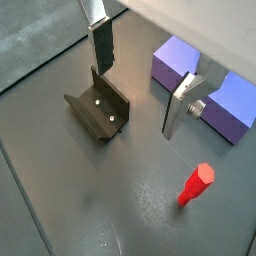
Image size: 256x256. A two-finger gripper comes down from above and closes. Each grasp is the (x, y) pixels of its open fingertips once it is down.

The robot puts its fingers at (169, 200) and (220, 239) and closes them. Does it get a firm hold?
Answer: No

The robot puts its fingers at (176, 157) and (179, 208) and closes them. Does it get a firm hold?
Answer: No

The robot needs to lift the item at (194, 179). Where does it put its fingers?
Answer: [[185, 168], [209, 200]]

